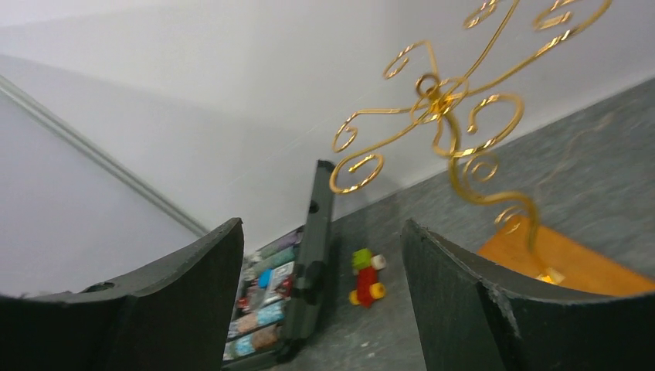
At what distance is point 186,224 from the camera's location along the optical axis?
3.389 ft

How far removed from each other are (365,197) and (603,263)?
0.522 meters

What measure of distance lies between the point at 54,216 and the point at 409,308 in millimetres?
831

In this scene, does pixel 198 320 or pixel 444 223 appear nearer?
pixel 198 320

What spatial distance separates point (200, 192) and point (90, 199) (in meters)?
0.270

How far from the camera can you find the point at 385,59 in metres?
0.625

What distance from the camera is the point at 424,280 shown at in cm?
11.5

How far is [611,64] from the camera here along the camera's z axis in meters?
0.566

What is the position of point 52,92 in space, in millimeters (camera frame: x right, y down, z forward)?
(-666, -229, 805)

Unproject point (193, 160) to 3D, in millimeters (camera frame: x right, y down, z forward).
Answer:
(-350, -70, 881)

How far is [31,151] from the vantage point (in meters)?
0.800

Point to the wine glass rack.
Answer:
[437, 99]

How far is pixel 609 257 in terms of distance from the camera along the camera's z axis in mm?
415

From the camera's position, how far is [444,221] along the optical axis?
2.081 feet

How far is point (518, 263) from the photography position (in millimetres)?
463

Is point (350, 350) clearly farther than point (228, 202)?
No

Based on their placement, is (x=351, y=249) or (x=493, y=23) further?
(x=351, y=249)

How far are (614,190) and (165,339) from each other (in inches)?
23.11
